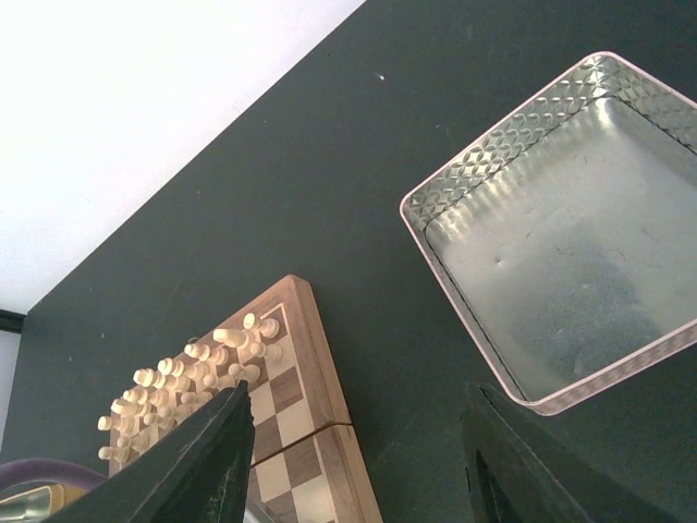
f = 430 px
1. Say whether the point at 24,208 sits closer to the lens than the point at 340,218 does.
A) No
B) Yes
A
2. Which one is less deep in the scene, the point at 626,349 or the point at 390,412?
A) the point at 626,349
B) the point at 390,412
A
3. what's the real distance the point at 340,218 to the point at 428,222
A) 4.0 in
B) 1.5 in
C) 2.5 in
A
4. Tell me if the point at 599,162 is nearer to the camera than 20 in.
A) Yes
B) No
A
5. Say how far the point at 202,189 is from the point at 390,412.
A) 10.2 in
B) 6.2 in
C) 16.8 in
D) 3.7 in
C
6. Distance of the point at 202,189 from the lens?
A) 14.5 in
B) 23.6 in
B
